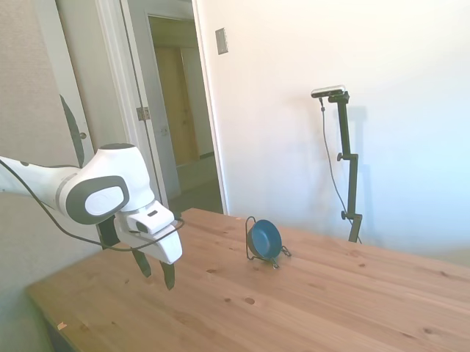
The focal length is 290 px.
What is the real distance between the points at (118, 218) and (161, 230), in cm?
9.8
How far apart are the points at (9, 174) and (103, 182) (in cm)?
15.9
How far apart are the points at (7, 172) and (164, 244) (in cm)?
30.2
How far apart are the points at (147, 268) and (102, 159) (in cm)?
32.2
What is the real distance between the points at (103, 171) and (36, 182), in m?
0.13
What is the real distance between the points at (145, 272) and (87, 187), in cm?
31.3
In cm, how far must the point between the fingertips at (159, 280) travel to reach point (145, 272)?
4.5
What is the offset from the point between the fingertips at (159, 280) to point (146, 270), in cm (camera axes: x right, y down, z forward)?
-3.7, -2.0, 1.5
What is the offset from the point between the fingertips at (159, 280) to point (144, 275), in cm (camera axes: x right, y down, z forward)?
-4.2, -0.8, 1.4
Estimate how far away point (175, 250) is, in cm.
61.0
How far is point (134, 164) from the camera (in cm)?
57.6
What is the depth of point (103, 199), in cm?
52.2
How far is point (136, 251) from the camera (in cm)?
70.1
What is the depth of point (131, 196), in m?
0.58
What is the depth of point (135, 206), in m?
0.59
